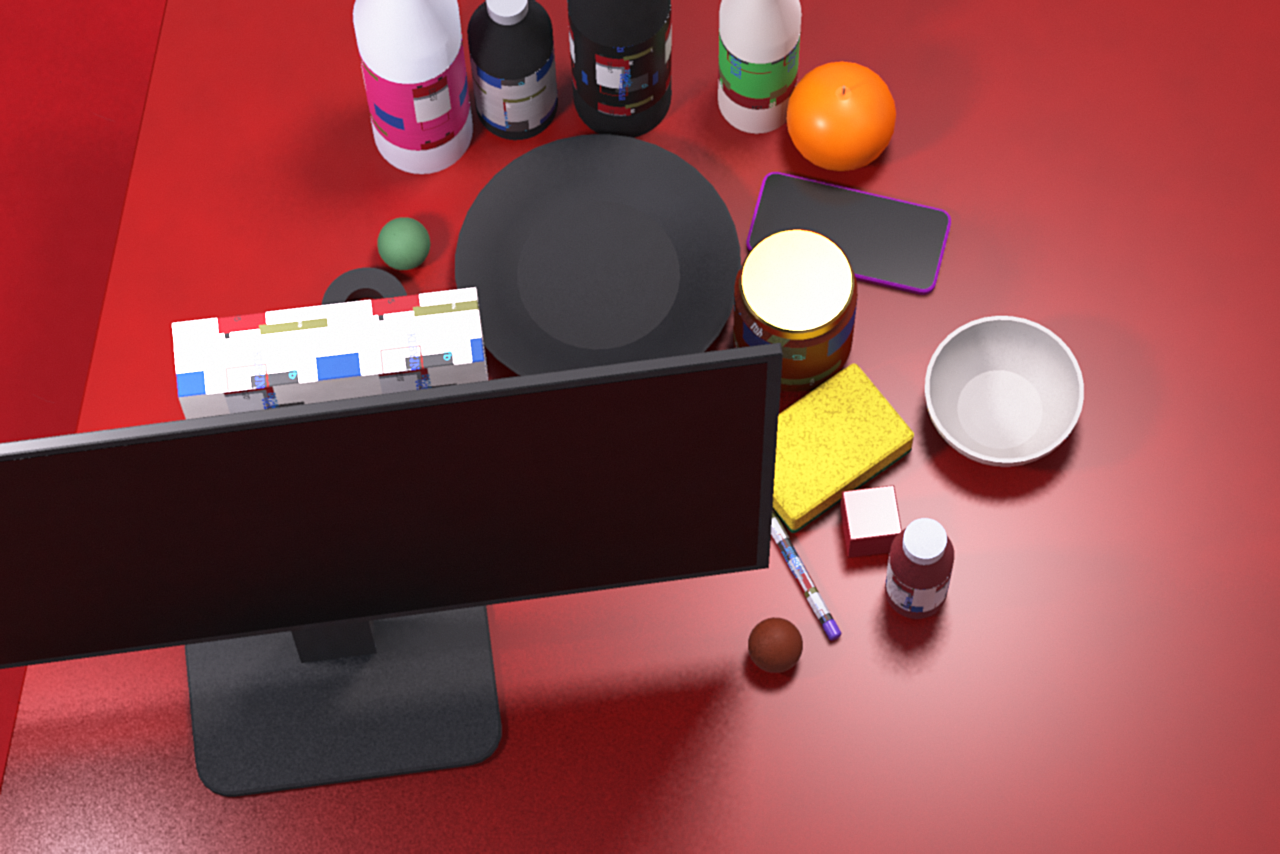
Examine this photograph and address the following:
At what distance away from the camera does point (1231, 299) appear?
2.721 meters

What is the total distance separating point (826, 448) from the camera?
104.19 inches

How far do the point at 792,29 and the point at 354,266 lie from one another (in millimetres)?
379

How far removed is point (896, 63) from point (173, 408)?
61.5 cm

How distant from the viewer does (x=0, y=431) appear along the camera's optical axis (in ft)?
11.632

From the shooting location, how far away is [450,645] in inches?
102.98

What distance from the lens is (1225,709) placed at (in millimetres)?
2602

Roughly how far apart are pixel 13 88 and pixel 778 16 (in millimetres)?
1288

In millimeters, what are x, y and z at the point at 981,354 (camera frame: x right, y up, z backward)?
(254, 54, -2691)

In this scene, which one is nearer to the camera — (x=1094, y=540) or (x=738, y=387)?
(x=738, y=387)

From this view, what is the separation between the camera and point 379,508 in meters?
2.319

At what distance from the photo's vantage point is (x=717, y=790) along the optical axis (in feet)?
8.476

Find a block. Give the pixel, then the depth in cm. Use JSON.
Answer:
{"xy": [870, 520], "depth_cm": 261.8}

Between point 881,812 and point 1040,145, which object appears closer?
point 881,812

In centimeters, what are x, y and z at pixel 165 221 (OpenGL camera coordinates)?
(-36.1, 15.6, -275.5)

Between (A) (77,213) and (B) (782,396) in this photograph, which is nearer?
(B) (782,396)

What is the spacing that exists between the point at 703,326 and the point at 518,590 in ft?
0.991

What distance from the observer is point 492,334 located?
8.841 feet
